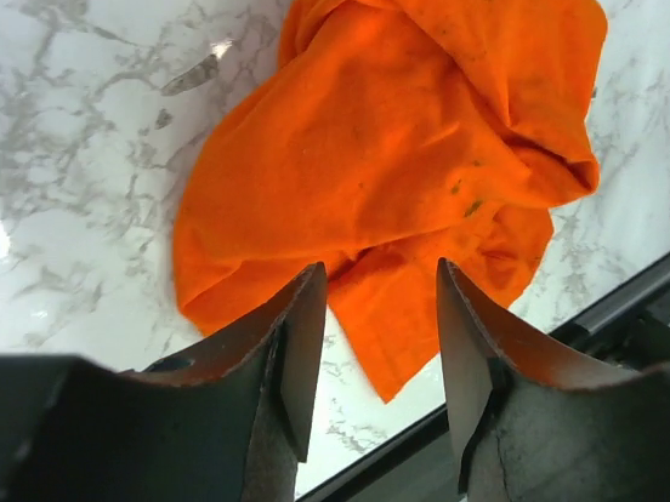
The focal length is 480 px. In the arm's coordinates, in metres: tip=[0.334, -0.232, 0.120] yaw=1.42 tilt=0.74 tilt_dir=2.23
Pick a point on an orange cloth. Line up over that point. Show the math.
Orange cloth: at (414, 136)
Where the gripper would land: (305, 216)
Gap right in the image ≈ 0.043 m
Gap up in the image ≈ 0.032 m
Image right, in the arm's axes = (cos(yaw), sin(yaw)) = (cos(1.42), sin(1.42)) = (0.150, 0.989)
Image up, in the arm's axes = (-sin(yaw), cos(yaw)) = (-0.989, 0.150)
Move = gap right × image right + gap up × image up = 0.043 × (0.150, 0.989) + 0.032 × (-0.989, 0.150) = (-0.025, 0.047) m
Goal = tip + move = (0.334, -0.232) + (-0.025, 0.047) = (0.309, -0.185) m
Distance to move = √((-0.025)² + 0.047²) = 0.053 m
Lined up to begin with (within 0.02 m)? 0.053 ≥ 0.02, so no
